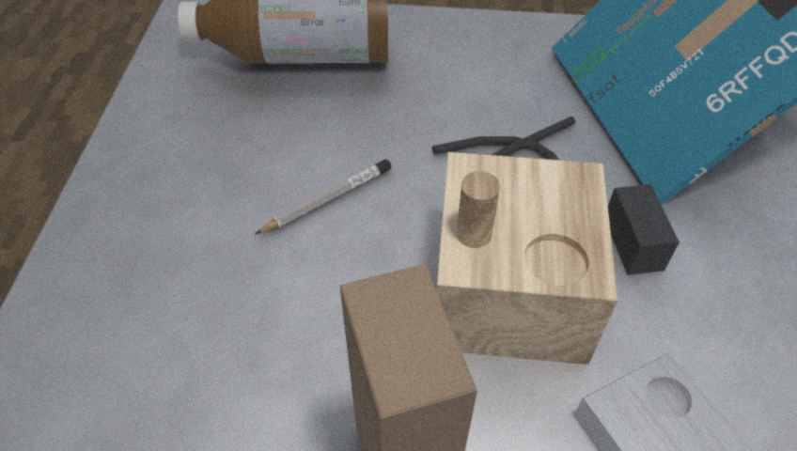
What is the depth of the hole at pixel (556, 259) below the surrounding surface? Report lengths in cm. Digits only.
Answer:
0.6
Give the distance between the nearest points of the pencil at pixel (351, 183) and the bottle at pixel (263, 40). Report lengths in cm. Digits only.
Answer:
9.7
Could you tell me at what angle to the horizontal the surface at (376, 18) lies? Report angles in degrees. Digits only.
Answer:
52
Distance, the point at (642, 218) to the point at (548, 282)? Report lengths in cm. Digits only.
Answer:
10.4
